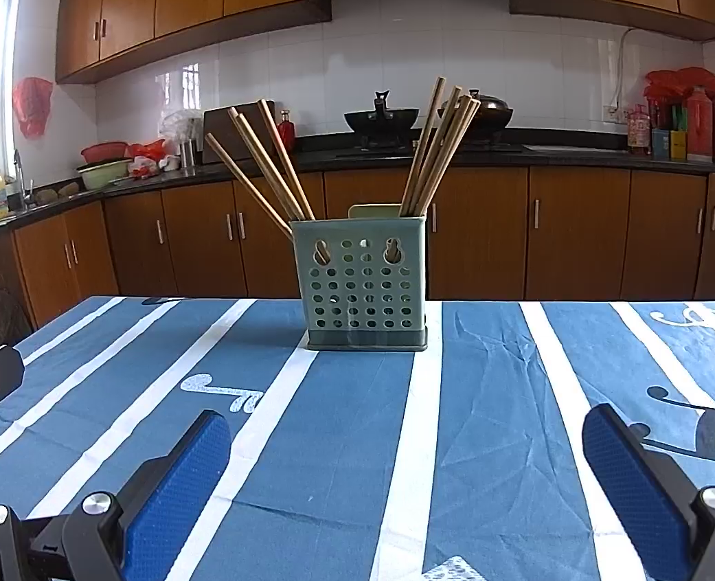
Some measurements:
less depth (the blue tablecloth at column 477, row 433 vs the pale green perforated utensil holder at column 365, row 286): the blue tablecloth
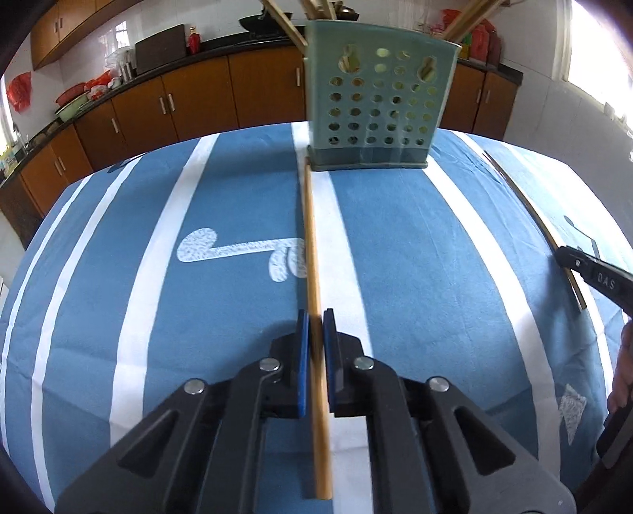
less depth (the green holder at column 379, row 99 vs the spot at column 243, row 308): the spot at column 243, row 308
